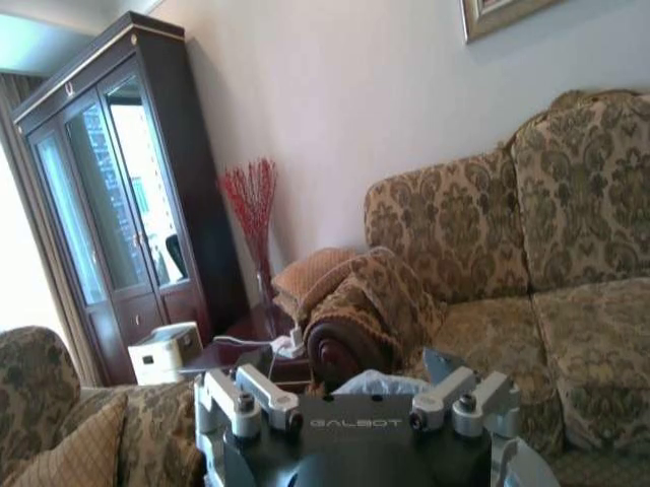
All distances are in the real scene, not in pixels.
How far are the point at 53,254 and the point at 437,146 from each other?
10.750 ft

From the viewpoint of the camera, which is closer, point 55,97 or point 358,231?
point 358,231

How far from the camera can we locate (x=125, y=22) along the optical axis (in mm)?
2004

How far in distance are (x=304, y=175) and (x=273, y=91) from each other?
0.465 m

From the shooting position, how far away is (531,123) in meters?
1.520

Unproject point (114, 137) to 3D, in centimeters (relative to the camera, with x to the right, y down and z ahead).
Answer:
(-150.3, -59.0, 229.4)

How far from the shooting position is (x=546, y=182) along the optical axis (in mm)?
1415

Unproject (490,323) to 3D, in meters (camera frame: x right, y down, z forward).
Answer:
(0.651, 0.223, 1.316)

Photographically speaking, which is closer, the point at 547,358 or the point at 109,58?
the point at 547,358

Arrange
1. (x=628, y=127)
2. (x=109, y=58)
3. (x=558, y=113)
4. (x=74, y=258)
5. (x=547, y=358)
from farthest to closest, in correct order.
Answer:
(x=74, y=258) → (x=109, y=58) → (x=558, y=113) → (x=628, y=127) → (x=547, y=358)

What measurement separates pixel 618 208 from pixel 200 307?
7.454ft

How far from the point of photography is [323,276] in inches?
66.48

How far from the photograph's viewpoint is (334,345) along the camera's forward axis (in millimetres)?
1263

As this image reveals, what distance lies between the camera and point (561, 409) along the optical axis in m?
0.947

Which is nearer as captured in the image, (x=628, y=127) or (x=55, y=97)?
(x=628, y=127)

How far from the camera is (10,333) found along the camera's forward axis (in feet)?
3.790

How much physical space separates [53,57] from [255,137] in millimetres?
1729

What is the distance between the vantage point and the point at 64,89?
2339 millimetres

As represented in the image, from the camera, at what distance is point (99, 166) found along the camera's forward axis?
249.1 centimetres

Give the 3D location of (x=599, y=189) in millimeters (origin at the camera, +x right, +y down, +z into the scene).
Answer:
(1107, -184, 1327)

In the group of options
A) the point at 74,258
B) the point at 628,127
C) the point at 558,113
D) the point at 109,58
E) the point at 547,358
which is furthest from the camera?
the point at 74,258

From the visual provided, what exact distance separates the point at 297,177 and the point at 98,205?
165.3cm

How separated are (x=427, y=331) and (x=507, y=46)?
46.19 inches
